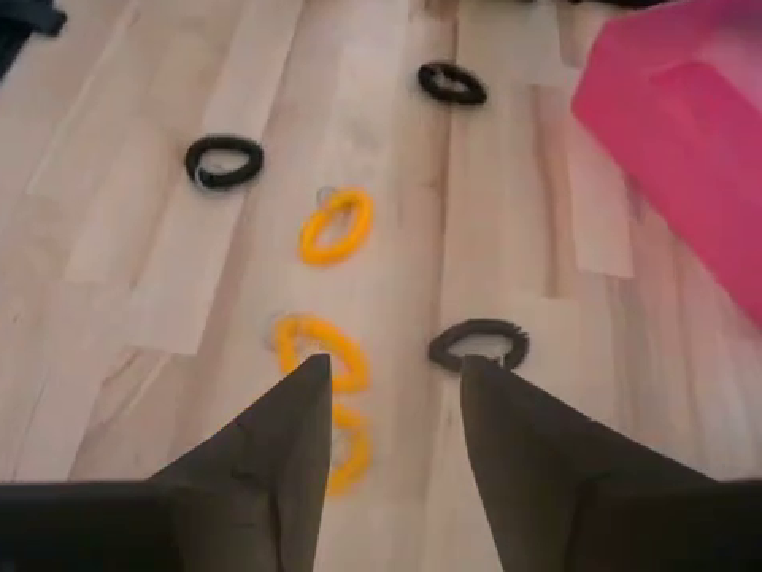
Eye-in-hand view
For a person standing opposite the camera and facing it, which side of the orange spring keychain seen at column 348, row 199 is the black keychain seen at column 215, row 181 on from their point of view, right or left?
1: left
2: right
2: right
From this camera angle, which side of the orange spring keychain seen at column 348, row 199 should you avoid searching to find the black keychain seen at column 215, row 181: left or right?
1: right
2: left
1: right
